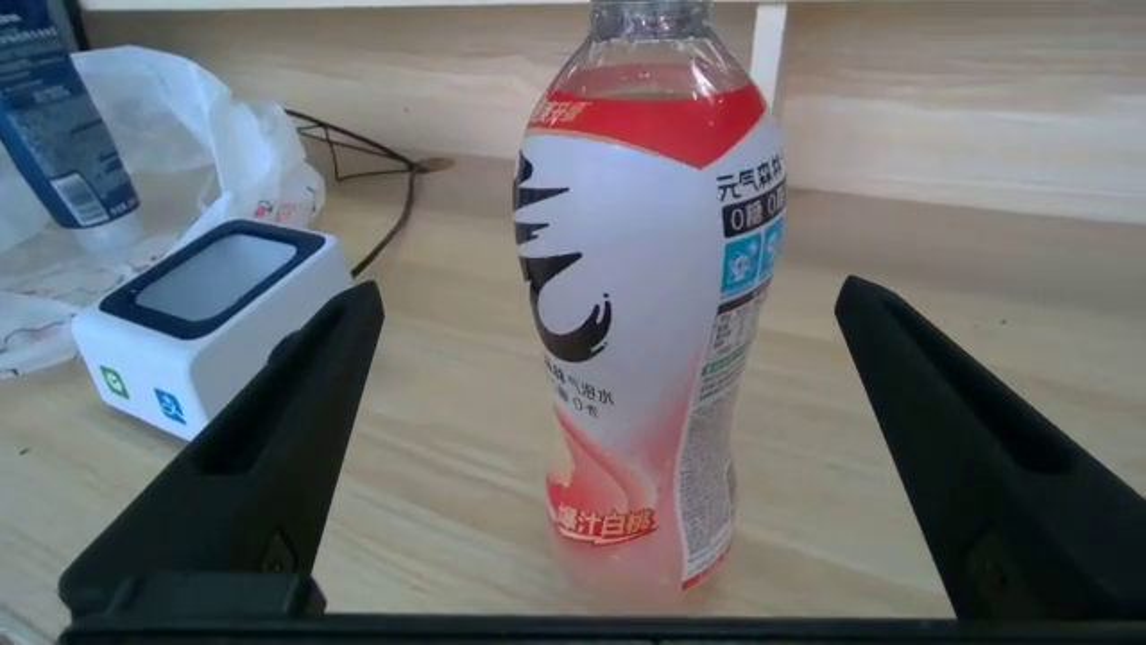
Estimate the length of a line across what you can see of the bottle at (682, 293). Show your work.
True size ≈ 5.5 cm
Opposite edges: (529, 293), (765, 293)
Size in the image = 765 - 529 = 236 px
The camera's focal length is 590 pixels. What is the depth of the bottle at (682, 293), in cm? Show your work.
Depth = focal length × true size / size in the image = 590 × 5.5 / 236 = 13.8 cm
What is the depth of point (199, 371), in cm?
26.3
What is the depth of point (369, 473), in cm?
27.1
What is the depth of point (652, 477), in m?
0.165
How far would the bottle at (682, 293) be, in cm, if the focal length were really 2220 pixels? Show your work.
Depth = focal length × true size / size in the image = 2220 × 5.5 / 236 = 51.7 cm
